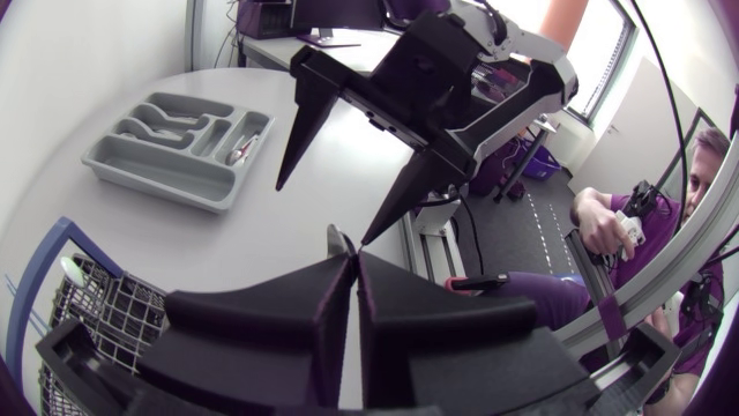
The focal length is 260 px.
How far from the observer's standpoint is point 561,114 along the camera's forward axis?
2.28 m

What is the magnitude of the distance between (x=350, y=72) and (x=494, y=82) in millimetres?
1874

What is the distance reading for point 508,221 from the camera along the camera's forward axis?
1.67 metres

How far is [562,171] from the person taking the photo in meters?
2.74

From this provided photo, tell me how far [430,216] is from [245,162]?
321mm

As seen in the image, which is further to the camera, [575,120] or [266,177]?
[575,120]

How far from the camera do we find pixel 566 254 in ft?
5.16

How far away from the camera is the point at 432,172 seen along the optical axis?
0.587 feet

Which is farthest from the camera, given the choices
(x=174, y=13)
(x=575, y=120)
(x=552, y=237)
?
(x=575, y=120)

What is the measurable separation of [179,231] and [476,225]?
160.6 centimetres

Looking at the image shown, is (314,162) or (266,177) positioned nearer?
(266,177)

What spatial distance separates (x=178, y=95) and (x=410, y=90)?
59.2cm

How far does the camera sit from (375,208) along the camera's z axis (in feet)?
1.55

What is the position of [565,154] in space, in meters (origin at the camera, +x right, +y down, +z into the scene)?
(2.656, -0.439, 2.581)

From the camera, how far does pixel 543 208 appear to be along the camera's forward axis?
6.330ft

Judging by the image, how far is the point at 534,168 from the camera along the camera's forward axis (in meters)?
2.14

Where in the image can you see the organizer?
(127, 173)

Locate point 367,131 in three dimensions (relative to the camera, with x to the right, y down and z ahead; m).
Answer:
(0.023, -0.147, 0.663)
